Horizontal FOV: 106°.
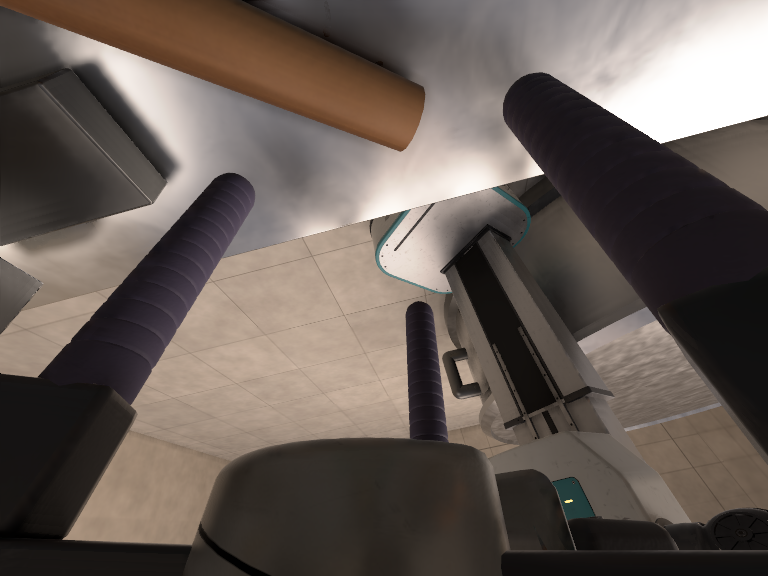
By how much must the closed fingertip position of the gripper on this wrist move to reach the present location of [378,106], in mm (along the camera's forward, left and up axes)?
(22, 5, 65)

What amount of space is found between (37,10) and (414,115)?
0.545 feet

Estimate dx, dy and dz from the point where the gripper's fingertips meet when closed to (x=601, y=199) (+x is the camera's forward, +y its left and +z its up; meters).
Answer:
(-0.086, -0.036, -0.018)

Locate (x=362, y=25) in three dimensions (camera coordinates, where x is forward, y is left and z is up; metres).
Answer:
(0.161, 0.012, 0.145)

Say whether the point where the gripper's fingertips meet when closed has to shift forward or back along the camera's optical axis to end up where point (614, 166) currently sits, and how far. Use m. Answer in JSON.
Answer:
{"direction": "back", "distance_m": 0.086}

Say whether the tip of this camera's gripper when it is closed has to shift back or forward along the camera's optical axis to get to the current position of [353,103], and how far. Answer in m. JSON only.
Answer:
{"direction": "forward", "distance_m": 0.019}

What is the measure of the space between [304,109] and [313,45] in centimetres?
2.8

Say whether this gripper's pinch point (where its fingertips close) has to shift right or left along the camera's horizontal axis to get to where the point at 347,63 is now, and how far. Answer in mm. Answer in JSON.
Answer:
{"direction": "left", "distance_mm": 21}

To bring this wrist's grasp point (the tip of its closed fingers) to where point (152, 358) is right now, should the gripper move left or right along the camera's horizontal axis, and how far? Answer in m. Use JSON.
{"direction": "left", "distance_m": 0.058}

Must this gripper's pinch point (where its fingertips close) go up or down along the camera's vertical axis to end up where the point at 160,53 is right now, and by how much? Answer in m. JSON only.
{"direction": "up", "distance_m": 0.073}

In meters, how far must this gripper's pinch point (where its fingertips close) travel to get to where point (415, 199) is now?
0.122

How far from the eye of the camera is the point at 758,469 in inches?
125.81

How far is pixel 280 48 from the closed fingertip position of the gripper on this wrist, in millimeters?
95

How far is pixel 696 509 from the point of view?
3099 millimetres

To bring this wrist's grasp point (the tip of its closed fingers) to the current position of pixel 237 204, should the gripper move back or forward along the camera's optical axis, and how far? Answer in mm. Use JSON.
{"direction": "back", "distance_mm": 27}

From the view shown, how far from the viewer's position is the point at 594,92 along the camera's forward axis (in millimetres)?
205

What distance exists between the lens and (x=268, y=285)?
1478mm

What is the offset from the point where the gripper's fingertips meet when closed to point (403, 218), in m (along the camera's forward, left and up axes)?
(0.843, -0.063, 0.200)

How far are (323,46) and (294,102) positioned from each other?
0.030 metres

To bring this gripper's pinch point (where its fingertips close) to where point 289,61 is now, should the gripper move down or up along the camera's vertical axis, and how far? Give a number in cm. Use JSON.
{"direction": "up", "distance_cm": 7.6}
